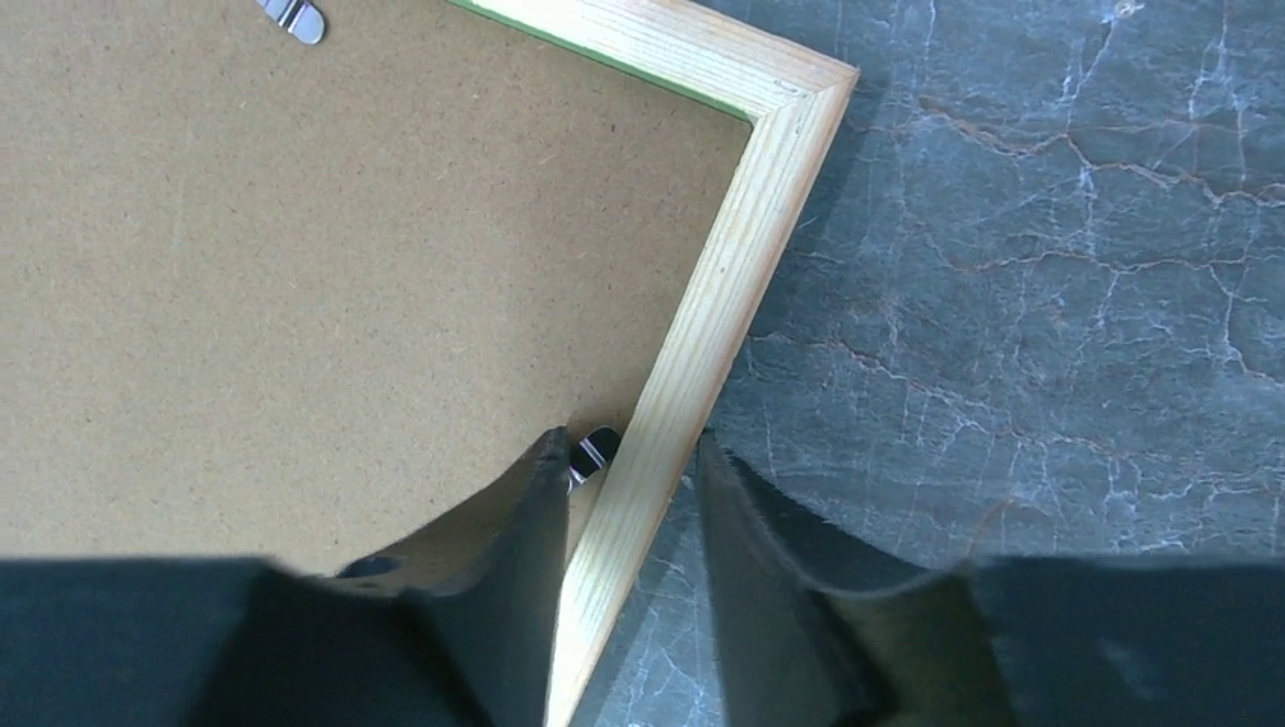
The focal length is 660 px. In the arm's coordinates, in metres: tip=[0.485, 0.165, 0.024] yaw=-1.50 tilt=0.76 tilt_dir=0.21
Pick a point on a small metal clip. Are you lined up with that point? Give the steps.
Small metal clip: at (596, 450)
Where the gripper would land if lowered vertically: (638, 433)
Gap right in the picture ≈ -0.010 m
Gap up in the picture ≈ -0.004 m
Picture right, in the arm's axes = (cos(yaw), sin(yaw)) = (cos(-1.50), sin(-1.50)) = (0.071, -0.997)
Picture up, in the arm's axes = (-sin(yaw), cos(yaw)) = (0.997, 0.071)
Move = gap right × picture right + gap up × picture up = -0.010 × (0.071, -0.997) + (-0.004) × (0.997, 0.071) = (-0.005, 0.010) m
Goal = tip + move = (0.485, 0.165) + (-0.005, 0.010) = (0.480, 0.175) m
Distance to move = √((-0.005)² + 0.010²) = 0.011 m
Lined up (within 0.02 m)? 0.011 < 0.02, so yes
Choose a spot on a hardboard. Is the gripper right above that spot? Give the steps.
Hardboard: at (355, 235)
Where the gripper would land if lowered vertically: (638, 433)
Gap right in the picture ≈ -0.070 m
Gap up in the picture ≈ 0.047 m
Picture right, in the arm's axes = (cos(yaw), sin(yaw)) = (cos(-1.50), sin(-1.50)) = (0.071, -0.997)
Picture up, in the arm's axes = (-sin(yaw), cos(yaw)) = (0.997, 0.071)
Move = gap right × picture right + gap up × picture up = -0.070 × (0.071, -0.997) + 0.047 × (0.997, 0.071) = (0.042, 0.073) m
Goal = tip + move = (0.485, 0.165) + (0.042, 0.073) = (0.527, 0.238) m
Distance to move = √(0.042² + 0.073²) = 0.084 m
Lined up (within 0.02 m)? 0.084 ≥ 0.02, so no
